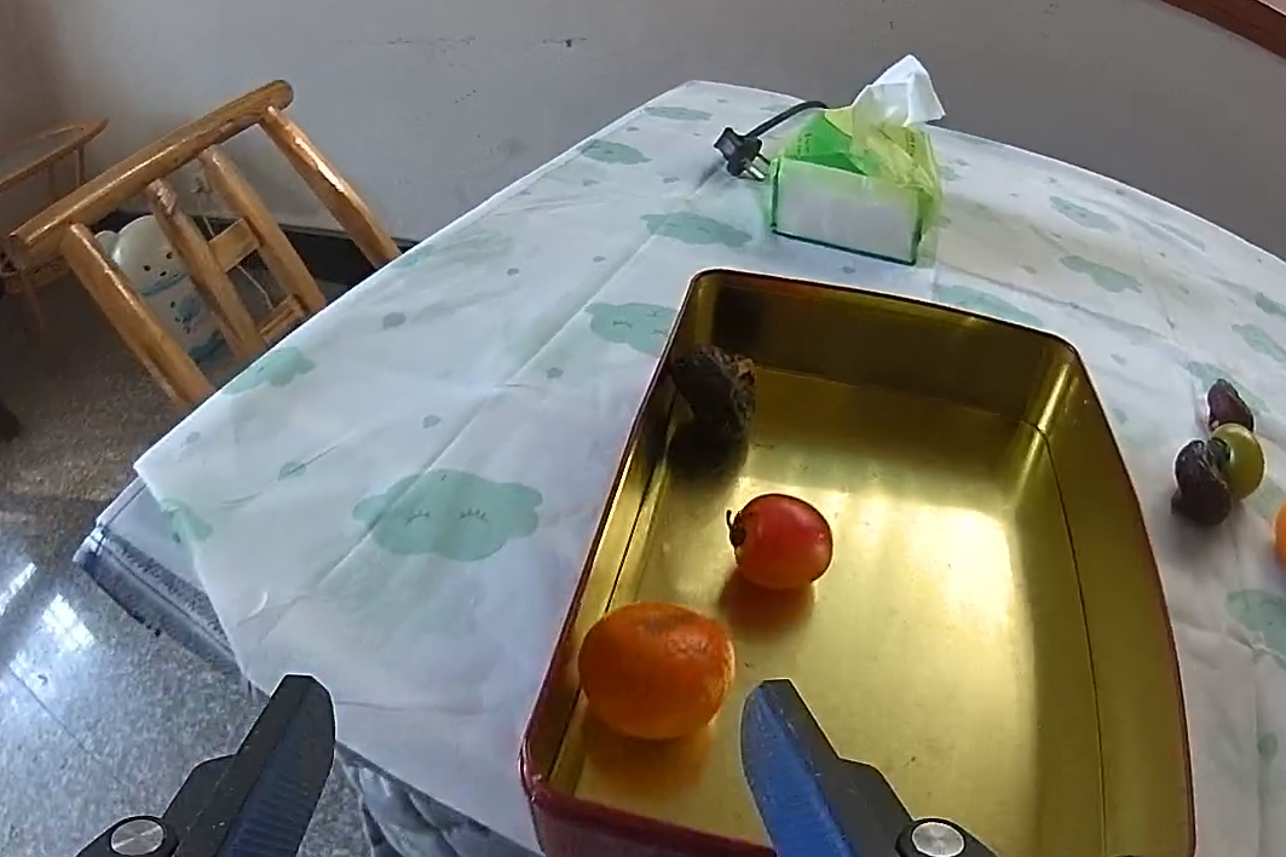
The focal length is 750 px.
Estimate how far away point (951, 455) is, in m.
0.280
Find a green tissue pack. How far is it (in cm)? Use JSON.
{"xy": [859, 189], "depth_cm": 38.6}
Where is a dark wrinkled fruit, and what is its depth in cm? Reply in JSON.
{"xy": [710, 397], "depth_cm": 27.5}
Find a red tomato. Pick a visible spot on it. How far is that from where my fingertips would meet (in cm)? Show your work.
Where the fingertips would meet: pixel (533, 688), depth ≈ 13.1 cm
Red tomato: pixel (783, 540), depth ≈ 22.6 cm
Ahead = object depth - fingertip depth = 22.6 - 13.1 = 9.5 cm
Right of the fingertips ≈ 7.9 cm
Down from the fingertips ≈ -2.0 cm
Straight-line distance = √(ahead² + right² + down²) = √(9.5² + 7.9² + (-2.0)²) = 12.5 cm
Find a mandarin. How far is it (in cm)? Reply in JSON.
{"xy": [656, 669], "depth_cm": 18.0}
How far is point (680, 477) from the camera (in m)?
0.283
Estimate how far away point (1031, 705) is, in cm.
19.7
